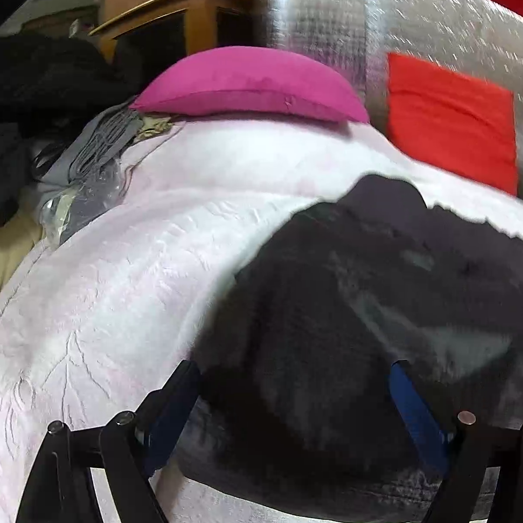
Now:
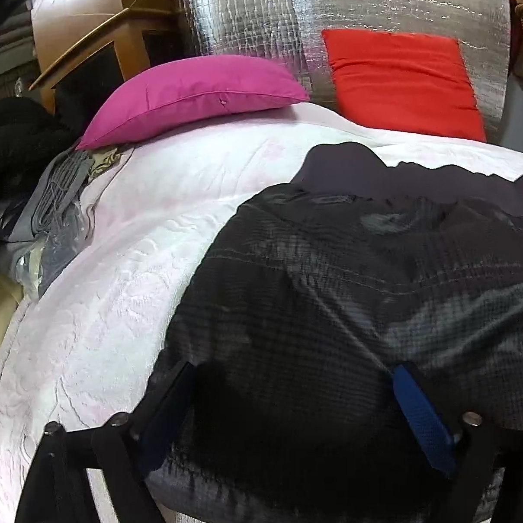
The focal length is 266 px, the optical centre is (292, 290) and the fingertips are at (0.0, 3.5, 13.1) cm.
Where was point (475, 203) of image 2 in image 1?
[496, 267]
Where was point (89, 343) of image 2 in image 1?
[113, 304]
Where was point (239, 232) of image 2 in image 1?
[295, 238]
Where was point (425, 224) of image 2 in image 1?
[451, 272]
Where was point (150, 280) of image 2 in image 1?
[186, 258]
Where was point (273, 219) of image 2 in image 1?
[329, 238]
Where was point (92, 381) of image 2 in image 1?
[112, 342]
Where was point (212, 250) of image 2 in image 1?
[266, 249]
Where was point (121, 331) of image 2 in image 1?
[150, 300]
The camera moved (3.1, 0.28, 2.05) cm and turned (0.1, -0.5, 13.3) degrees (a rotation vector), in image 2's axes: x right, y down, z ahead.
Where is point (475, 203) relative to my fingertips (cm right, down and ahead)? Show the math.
Same point in image 1: (496, 267)
Lens distortion: too large to triangulate
Depth by eye ~ 15.6 cm
Right of the camera ~ 13.6 cm
Down from the camera ~ -6.5 cm
Offset = (right, down, depth) - fingertips = (13.6, -6.5, 15.6) - (0.0, 3.5, 13.1) = (13.6, -10.0, 2.5) cm
Would the fingertips close on that exact spot? no
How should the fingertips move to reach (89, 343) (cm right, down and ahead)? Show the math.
Same point in image 1: (113, 304)
Lens distortion: too large to triangulate
Depth by eye ~ 19.8 cm
Right of the camera ~ -19.6 cm
Down from the camera ~ 5.1 cm
Offset = (right, down, depth) - fingertips = (-19.6, 5.1, 19.8) - (0.0, 3.5, 13.1) = (-19.6, 1.6, 6.7) cm
Would the fingertips close on that exact spot? no
